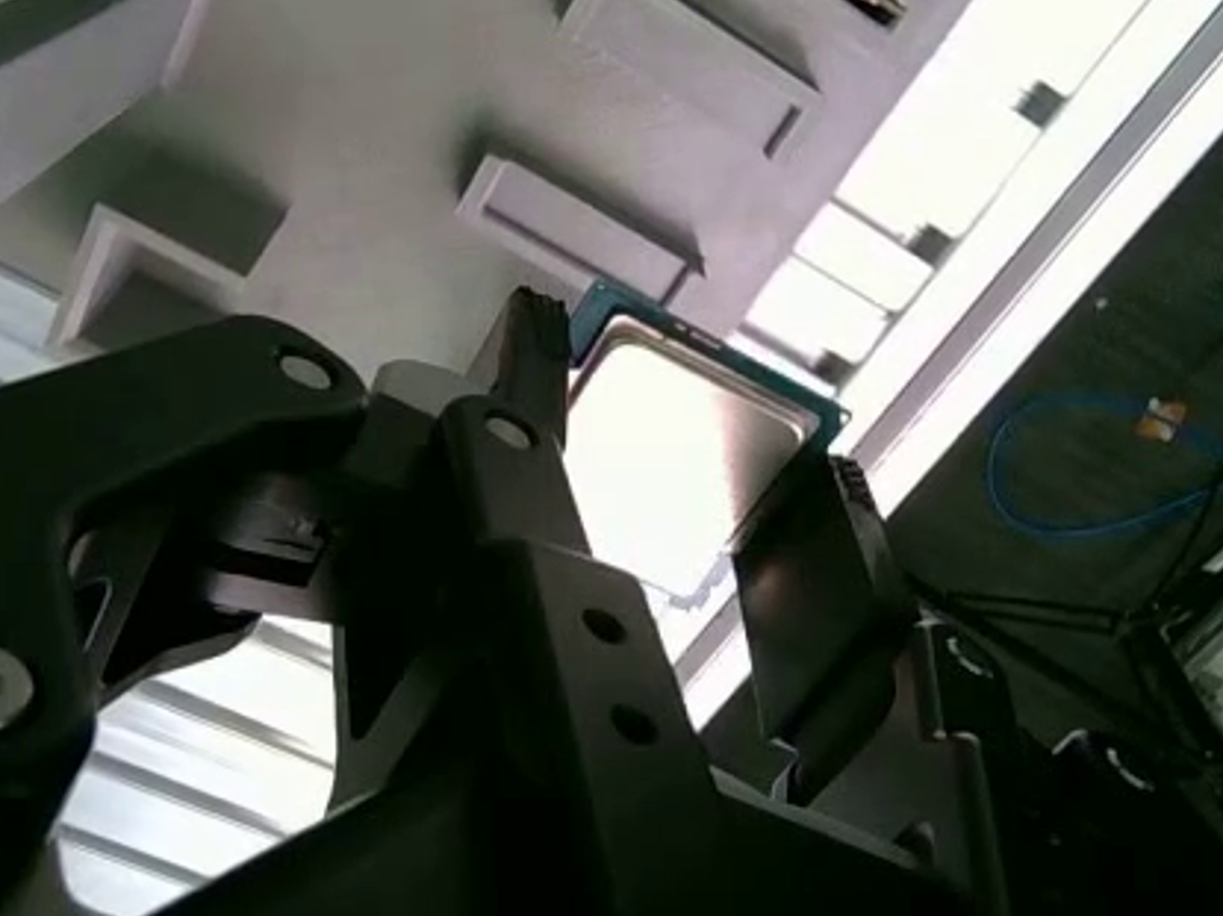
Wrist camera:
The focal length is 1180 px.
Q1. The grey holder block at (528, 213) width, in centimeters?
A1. I'd estimate 1.8 cm.

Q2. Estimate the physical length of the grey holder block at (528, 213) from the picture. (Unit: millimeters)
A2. Approximately 53 mm.

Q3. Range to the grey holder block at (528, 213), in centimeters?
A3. Approximately 26.8 cm.

